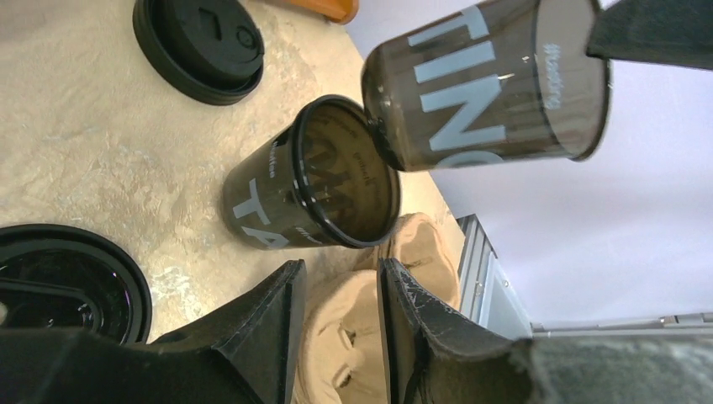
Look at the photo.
- hand lateral shift for the black lid located at (199, 37): 96 mm left
- claw tip to the black cup located at (313, 189) distance: 49 mm
- approach-axis distance from fingertips to the black lid located at (199, 37): 152 mm
